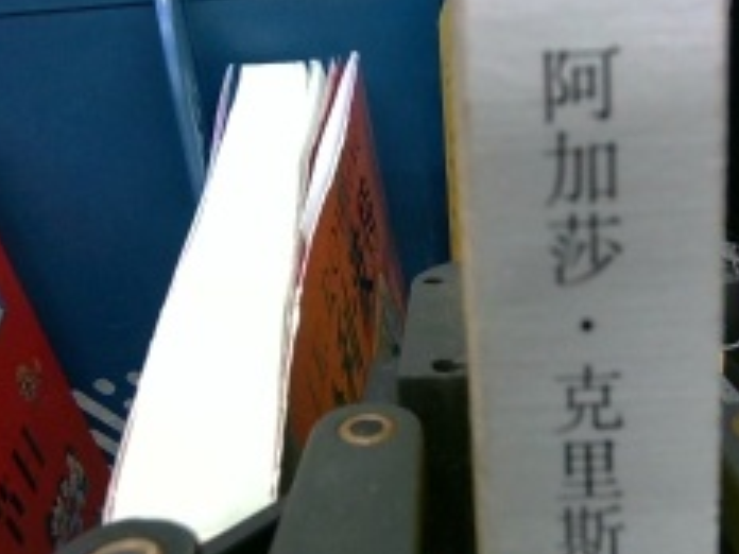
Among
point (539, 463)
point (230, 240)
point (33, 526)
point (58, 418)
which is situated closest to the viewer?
point (539, 463)

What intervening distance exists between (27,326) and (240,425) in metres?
0.16

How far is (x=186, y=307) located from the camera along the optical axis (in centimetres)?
9.9

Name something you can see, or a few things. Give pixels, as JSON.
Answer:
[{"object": "yellow-covered book", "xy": [587, 272]}]

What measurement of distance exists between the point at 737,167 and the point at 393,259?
4.462ft

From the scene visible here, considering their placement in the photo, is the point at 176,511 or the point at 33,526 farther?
the point at 33,526

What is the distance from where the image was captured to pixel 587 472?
5.0 cm

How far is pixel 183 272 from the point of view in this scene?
0.11 m

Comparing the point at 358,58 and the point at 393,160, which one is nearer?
the point at 358,58

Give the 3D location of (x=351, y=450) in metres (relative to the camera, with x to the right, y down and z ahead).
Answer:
(-0.001, 0.017, 0.070)

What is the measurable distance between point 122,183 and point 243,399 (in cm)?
16.2

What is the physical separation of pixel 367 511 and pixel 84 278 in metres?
0.20

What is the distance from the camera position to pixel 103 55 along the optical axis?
20.5cm

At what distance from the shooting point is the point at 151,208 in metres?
0.23

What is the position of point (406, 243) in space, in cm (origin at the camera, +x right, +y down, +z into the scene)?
(1.4, -1.2, 25.9)

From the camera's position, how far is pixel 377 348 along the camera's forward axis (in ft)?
0.58

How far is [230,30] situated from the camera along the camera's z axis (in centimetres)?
21.0

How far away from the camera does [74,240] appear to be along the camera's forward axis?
0.755ft
